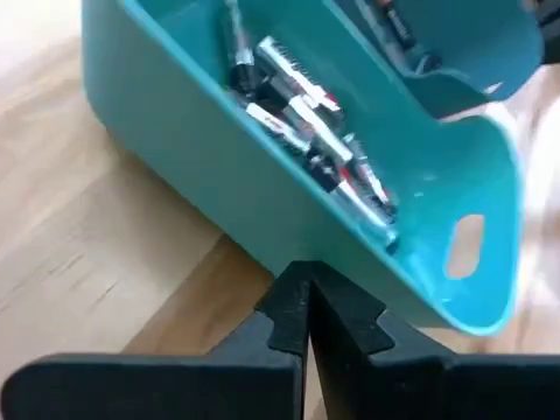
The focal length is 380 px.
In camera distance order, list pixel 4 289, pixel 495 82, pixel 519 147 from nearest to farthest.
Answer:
pixel 4 289 → pixel 495 82 → pixel 519 147

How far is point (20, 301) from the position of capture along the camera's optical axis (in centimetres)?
10.7

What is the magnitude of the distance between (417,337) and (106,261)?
9.9 cm

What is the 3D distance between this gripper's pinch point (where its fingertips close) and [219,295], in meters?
0.045

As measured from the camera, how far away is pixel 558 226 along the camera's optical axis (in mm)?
316

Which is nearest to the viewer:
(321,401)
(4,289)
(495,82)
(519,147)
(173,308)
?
(4,289)

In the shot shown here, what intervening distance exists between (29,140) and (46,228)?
0.029 m

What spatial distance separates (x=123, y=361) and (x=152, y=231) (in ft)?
0.338

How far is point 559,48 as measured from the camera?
0.670 ft

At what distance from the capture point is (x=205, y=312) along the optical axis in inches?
5.31

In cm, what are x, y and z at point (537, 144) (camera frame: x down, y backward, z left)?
(-5.9, -33.7, -23.0)

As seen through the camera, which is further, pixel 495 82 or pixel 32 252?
pixel 495 82

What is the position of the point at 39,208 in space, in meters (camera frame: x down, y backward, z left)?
(-0.001, -0.115, 0.075)

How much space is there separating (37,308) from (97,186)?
42mm

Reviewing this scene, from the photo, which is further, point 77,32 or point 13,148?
point 77,32

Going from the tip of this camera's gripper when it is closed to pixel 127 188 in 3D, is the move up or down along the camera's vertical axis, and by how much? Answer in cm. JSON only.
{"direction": "up", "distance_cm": 2.8}

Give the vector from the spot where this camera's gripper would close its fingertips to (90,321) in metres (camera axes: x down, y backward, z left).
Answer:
(0.014, -0.005, 0.067)

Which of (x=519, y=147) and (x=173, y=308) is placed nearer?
(x=173, y=308)

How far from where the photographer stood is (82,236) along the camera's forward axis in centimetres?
12.0

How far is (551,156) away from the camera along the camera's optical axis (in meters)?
0.347

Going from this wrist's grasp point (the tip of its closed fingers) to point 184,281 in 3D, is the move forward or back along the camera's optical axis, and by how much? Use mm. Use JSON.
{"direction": "forward", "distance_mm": 25}

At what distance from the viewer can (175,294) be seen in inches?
5.16

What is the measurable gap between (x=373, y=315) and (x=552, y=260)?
0.296 meters

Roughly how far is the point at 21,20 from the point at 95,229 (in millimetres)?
76

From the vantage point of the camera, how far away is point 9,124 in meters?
0.117

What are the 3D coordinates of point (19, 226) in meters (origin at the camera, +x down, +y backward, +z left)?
(0.005, -0.111, 0.078)

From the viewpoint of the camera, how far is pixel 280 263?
12.7 cm
